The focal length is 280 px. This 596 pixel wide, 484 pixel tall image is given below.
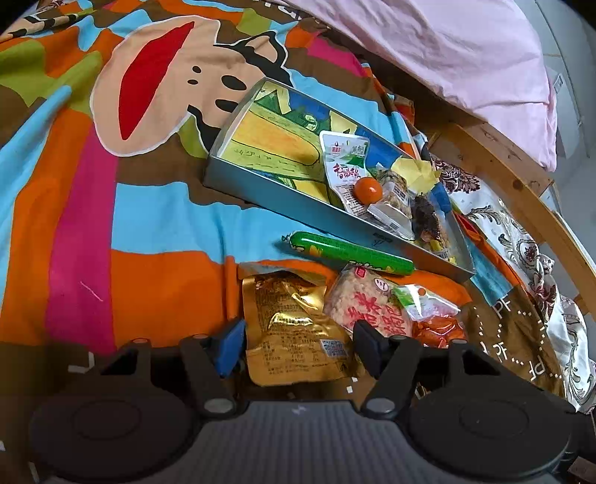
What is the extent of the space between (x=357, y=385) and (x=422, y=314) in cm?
10.4

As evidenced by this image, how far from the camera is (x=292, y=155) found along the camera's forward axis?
0.327 m

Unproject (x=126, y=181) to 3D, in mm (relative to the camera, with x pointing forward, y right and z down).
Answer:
(175, -132, -60)

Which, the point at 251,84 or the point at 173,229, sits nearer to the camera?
the point at 173,229

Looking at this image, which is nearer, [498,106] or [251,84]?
[251,84]

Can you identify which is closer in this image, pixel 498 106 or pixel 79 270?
pixel 79 270

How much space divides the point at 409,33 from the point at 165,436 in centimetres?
77.1

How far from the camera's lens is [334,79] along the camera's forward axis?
0.447 metres

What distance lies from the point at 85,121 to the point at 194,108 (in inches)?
5.12

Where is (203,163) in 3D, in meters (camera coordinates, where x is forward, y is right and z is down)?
(0.239, -0.092, -0.091)

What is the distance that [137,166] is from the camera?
186mm

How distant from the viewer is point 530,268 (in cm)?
38.1

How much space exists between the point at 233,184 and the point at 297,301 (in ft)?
0.433

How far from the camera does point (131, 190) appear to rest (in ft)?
0.568

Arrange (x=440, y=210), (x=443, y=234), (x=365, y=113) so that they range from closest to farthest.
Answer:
(x=443, y=234) → (x=440, y=210) → (x=365, y=113)

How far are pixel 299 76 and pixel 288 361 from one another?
0.465 meters

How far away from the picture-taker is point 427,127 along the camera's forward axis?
2.360 ft

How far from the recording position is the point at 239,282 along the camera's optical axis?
0.170 metres

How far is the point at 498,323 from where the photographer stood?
0.999 feet

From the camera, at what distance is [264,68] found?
0.373 meters

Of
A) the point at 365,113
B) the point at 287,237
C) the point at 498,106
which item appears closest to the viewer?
the point at 287,237

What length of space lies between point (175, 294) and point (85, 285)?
53mm

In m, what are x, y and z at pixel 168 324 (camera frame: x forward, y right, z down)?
(0.127, -0.067, 0.033)
